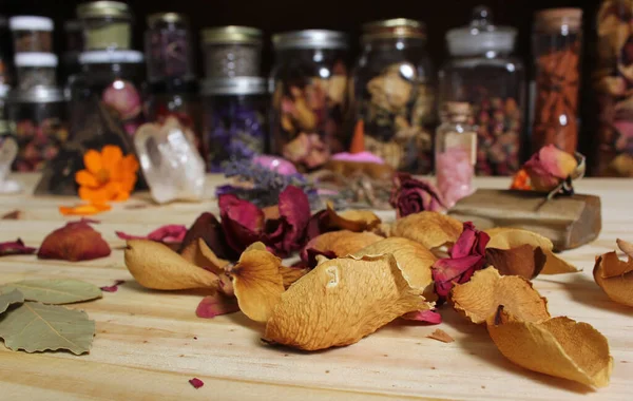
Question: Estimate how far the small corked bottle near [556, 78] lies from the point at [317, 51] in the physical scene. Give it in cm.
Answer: 19.6 cm

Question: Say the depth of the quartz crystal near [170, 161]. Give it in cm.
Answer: 75.3 cm

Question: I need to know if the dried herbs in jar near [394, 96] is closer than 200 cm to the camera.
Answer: yes

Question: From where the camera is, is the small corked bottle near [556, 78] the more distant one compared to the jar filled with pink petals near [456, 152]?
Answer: yes

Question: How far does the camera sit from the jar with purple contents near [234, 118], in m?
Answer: 0.894 m

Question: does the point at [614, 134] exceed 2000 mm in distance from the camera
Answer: no

